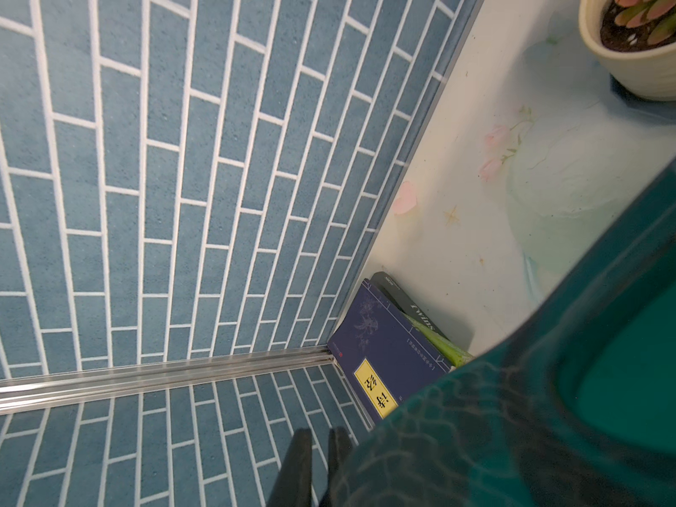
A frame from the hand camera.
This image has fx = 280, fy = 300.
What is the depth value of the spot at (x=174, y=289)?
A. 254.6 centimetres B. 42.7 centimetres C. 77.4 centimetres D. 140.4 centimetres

B

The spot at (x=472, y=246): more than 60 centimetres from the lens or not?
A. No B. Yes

A

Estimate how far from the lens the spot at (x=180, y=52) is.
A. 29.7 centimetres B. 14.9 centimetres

A

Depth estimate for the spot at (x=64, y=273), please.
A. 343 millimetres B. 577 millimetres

A

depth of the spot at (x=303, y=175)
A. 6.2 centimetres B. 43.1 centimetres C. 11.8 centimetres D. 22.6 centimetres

B

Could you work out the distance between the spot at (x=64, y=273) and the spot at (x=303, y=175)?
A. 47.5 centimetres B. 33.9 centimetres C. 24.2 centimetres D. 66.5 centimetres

B

